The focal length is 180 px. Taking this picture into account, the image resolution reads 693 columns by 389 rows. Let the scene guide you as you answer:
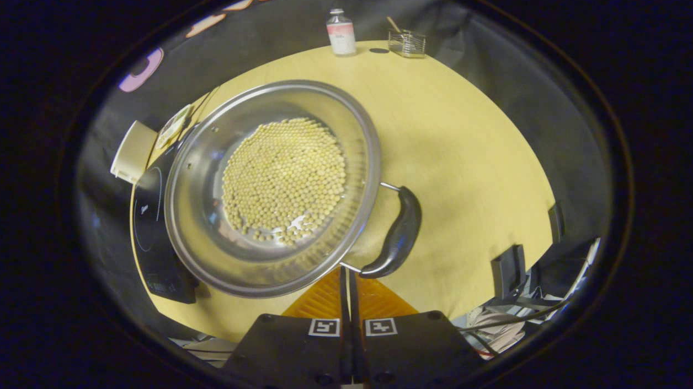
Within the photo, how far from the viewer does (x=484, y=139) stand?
0.211 meters

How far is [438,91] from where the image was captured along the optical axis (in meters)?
0.253

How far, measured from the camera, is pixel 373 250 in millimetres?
185

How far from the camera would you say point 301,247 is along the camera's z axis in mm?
188

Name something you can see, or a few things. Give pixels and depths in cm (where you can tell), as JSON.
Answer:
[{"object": "steel pot", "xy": [273, 187], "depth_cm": 21.7}, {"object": "black induction cooktop", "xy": [152, 238]}, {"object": "yellow table", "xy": [460, 151], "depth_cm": 20.8}, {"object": "small bottle", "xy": [341, 32]}, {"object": "glass container", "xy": [406, 43]}]

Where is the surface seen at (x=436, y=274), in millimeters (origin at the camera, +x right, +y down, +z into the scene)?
(104, 104, 165)

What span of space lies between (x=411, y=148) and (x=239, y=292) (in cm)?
27.5

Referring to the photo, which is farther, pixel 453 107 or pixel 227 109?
pixel 453 107

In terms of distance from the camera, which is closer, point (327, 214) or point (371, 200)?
point (371, 200)

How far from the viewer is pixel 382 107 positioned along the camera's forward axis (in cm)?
24.5

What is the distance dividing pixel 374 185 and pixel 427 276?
137mm

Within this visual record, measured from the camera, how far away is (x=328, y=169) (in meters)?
0.214

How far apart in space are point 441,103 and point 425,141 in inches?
4.60

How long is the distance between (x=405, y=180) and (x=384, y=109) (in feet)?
0.453

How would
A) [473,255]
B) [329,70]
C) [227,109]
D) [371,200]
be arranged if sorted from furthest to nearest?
1. [329,70]
2. [227,109]
3. [473,255]
4. [371,200]

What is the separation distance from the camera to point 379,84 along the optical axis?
0.268 meters

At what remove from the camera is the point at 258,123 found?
241 millimetres

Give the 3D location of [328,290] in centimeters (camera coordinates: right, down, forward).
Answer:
(-1.1, 7.0, 9.8)
